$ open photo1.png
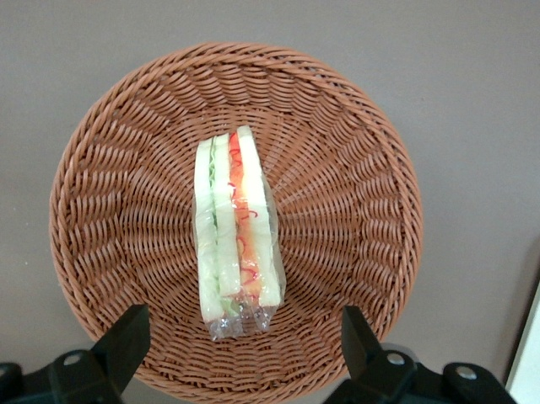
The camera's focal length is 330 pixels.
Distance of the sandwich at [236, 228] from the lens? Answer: 20.6 cm
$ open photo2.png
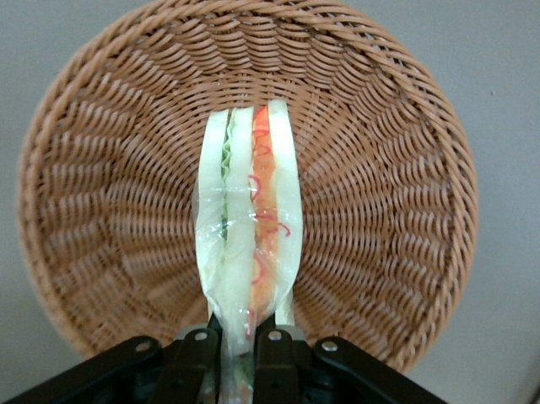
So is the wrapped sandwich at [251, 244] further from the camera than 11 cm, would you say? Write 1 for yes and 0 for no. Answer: 1
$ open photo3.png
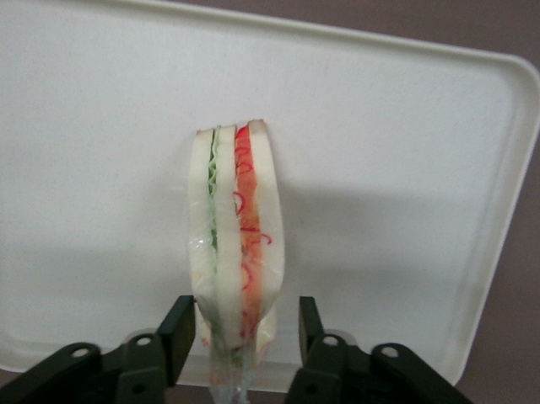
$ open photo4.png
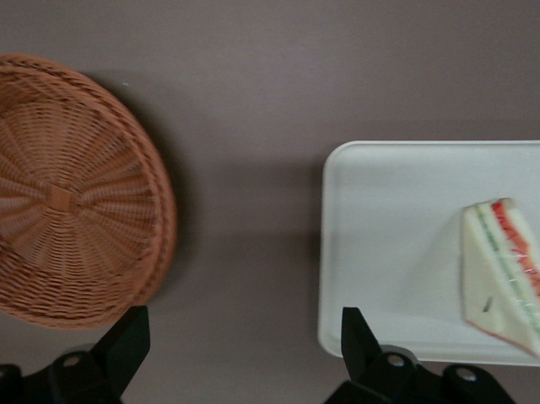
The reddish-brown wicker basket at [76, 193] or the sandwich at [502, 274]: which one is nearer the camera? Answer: the sandwich
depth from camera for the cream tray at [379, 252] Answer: 37.3 cm
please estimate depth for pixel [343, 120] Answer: 33.8 cm
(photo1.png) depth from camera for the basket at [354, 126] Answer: 25.6 cm
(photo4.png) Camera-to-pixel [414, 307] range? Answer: 38.8 cm
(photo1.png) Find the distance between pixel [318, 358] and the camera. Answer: 27.9 cm
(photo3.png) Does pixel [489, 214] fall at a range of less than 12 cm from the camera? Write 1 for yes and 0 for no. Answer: 0
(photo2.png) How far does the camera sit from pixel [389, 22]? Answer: 23.1 cm
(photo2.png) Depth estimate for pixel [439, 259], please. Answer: 21.3 cm
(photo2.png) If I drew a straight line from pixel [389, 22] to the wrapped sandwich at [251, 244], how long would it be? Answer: 19.3 cm
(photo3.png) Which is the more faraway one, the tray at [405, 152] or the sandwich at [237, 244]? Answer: the tray
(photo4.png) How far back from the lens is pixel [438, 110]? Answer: 32.8 cm
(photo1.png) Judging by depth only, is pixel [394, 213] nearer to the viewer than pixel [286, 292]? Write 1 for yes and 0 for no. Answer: 1
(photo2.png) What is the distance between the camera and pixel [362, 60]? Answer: 19.0 cm
